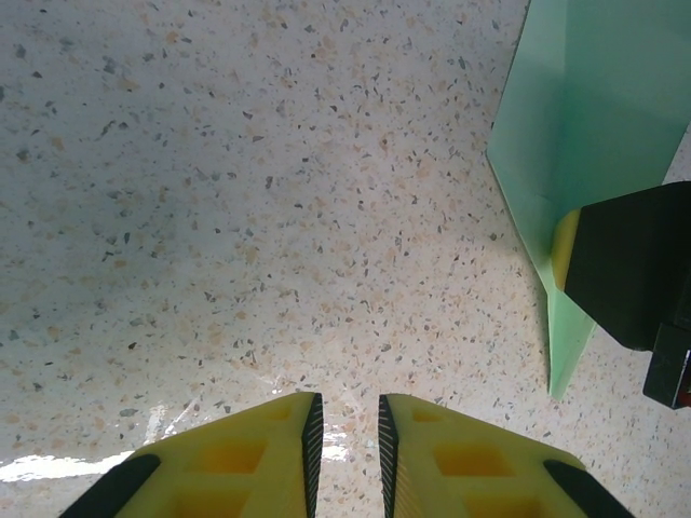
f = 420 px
estimated 3D distance, point x=276, y=17 to point x=236, y=285 (millimetres)	88
estimated 3D distance, point x=255, y=85 to point x=433, y=371 (millimetres)	130
estimated 3D distance, point x=114, y=228 to point x=193, y=158 (millimetres)	31
point x=114, y=228 depth from viewpoint (millimetres)	119
proximity winner point x=433, y=371 vs point x=98, y=418	point x=98, y=418
